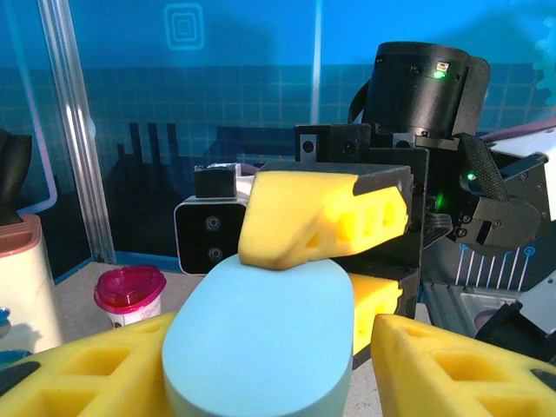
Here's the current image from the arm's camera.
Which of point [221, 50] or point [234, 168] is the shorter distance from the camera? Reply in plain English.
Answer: Between point [234, 168] and point [221, 50], the nearer to the camera turns out to be point [234, 168].
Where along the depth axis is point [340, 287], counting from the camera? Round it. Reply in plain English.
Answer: Point [340, 287] sits 0.08 m from the camera.
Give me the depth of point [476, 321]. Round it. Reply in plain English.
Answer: From the lens, point [476, 321] is about 0.46 m away.
